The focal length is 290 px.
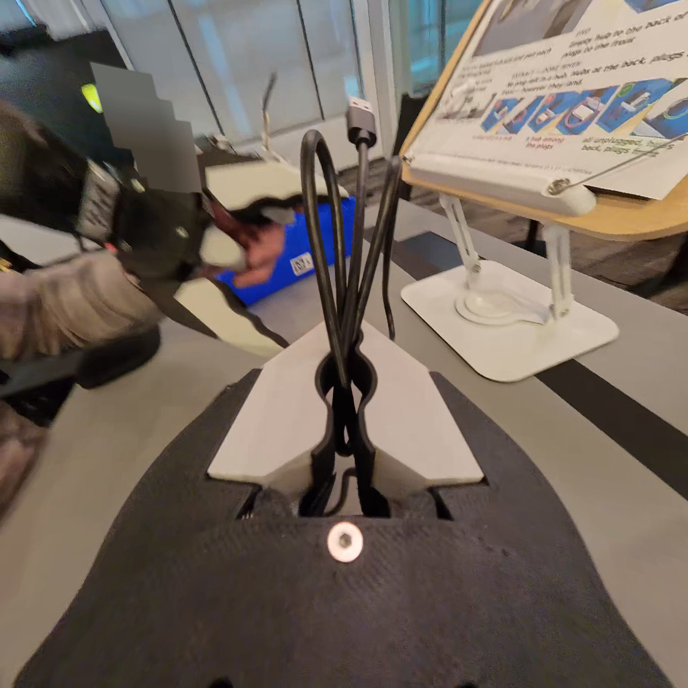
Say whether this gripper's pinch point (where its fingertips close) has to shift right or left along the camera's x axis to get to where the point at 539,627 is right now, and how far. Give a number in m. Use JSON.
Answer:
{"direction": "right", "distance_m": 0.027}

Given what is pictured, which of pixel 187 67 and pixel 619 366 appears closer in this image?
pixel 619 366

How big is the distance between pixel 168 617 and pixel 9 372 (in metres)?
1.041

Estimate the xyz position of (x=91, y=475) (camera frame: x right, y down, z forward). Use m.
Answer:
(-0.281, 0.147, 0.322)

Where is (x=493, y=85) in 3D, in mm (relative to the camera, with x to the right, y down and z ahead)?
(147, -254, 284)

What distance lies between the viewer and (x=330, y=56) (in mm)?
4149

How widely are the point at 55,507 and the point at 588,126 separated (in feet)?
1.893

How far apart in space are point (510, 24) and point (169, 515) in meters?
0.463

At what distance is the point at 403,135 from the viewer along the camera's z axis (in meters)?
1.269

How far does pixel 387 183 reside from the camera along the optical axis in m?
0.103

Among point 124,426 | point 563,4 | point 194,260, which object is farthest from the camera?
point 124,426

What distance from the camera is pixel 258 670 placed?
3.7 centimetres

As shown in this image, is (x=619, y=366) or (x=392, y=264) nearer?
(x=619, y=366)

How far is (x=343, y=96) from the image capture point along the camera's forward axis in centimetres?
445.3

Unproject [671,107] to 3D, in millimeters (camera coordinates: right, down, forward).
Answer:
(188, -136, 166)

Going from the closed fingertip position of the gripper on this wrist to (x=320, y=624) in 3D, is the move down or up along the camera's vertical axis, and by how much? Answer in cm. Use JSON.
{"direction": "down", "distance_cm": 5.4}

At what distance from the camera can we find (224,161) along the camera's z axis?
18.9cm

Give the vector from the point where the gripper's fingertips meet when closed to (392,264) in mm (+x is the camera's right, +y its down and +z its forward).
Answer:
(89, -133, 384)

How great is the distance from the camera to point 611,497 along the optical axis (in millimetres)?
207

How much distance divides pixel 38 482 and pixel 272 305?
0.370 meters

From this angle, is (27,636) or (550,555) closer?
(550,555)

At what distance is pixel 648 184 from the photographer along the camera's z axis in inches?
6.52

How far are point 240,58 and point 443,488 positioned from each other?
5.600m

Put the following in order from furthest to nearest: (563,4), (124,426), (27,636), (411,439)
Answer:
1. (124,426)
2. (563,4)
3. (27,636)
4. (411,439)

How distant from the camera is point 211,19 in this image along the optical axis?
358.5 cm

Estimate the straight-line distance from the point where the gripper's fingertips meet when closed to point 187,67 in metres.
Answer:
5.469

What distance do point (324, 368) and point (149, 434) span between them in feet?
1.155
